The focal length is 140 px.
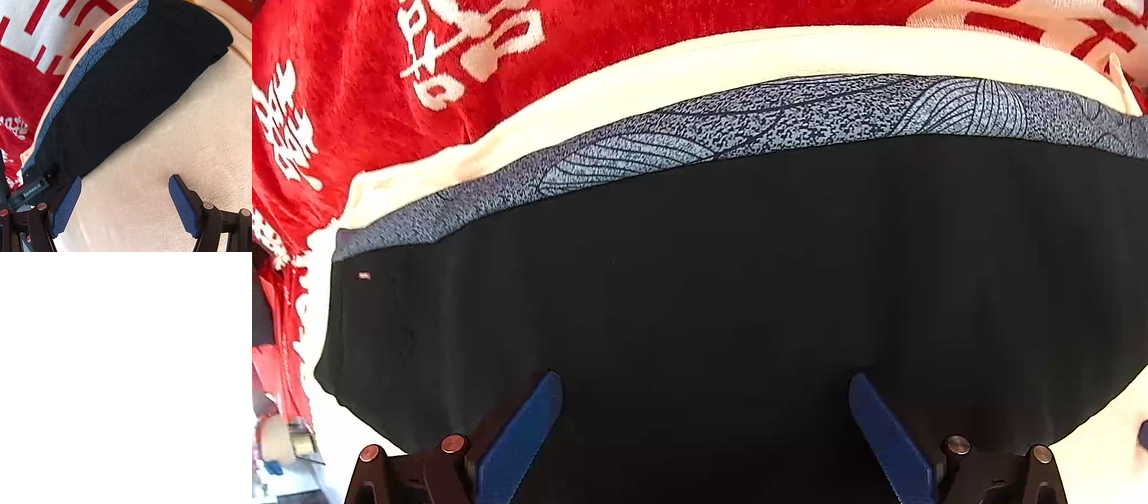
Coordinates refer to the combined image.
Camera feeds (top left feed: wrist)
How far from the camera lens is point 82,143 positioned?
0.661ft

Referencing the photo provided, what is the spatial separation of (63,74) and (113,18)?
16.5cm

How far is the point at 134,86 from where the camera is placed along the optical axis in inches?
6.03

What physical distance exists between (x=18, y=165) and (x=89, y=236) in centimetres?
72.7

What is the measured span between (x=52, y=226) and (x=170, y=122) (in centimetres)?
11.8

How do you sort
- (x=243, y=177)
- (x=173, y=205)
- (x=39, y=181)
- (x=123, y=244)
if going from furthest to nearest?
(x=39, y=181)
(x=123, y=244)
(x=173, y=205)
(x=243, y=177)

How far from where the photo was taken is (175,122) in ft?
0.393

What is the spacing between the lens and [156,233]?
114mm

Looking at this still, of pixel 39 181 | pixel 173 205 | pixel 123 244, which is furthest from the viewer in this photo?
pixel 39 181

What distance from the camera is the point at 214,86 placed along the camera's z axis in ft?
0.336

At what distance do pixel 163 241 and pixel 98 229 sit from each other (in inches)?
3.98

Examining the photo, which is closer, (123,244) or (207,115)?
(207,115)

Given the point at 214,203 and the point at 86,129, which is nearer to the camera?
the point at 214,203

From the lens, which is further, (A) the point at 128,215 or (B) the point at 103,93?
(B) the point at 103,93

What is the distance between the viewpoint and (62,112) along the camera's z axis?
24.8 centimetres

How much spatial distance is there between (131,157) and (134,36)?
0.146 meters

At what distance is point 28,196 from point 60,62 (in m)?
0.249

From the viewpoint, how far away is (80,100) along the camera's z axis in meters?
0.215

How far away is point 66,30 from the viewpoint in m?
0.191

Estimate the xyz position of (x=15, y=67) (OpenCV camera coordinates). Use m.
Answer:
(-0.225, -0.127, 0.212)

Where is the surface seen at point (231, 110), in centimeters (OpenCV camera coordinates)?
(8.5, -1.5, 9.3)

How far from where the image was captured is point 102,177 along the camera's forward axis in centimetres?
16.7

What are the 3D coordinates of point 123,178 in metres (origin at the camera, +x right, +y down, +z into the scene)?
(-0.003, 0.056, 0.146)
